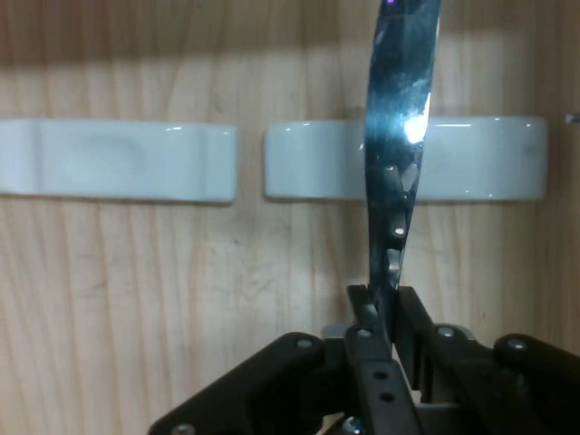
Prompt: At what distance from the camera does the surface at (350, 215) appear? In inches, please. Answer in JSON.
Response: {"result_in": 9.5}

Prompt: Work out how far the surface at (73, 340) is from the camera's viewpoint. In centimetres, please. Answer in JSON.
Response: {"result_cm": 26.7}

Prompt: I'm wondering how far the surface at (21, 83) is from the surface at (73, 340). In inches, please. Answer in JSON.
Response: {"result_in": 4.8}

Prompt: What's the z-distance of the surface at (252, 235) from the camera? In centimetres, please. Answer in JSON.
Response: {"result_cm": 24.9}

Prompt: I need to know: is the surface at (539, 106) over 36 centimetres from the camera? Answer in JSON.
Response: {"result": false}

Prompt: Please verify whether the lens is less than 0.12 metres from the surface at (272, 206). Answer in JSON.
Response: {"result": false}

